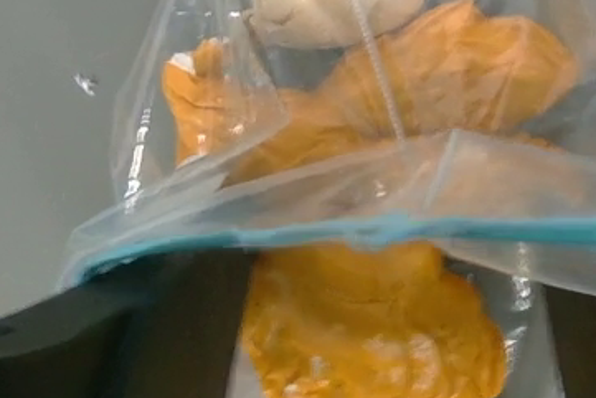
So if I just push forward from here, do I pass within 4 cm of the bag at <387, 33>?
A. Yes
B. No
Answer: A
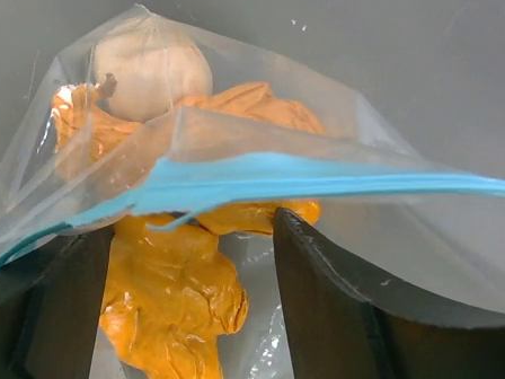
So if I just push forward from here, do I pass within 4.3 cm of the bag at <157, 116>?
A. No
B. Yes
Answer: B
